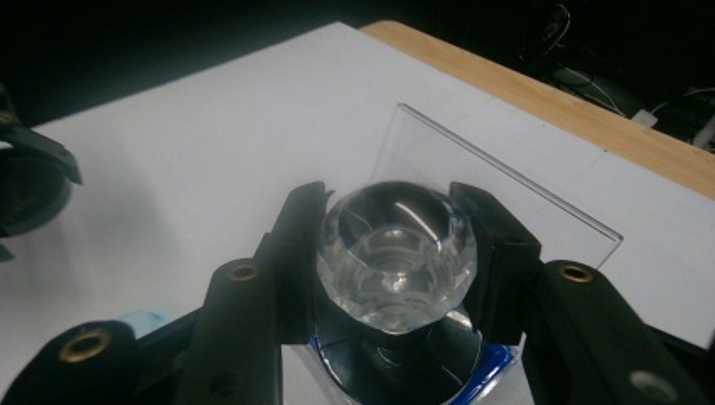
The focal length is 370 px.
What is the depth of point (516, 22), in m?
1.39
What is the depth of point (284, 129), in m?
0.36
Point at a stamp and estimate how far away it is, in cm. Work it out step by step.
Pixel: (397, 253)
Edges: (369, 324), (423, 188)
Size in pixels = sqrt((423 - 369)^2 + (324 - 188)^2) = 146 px
Real size ≈ 3.4 cm
Distance = focal length * real size / size in pixels = 370 * 3.4 / 146 = 8.6 cm
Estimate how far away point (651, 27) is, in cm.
144.9
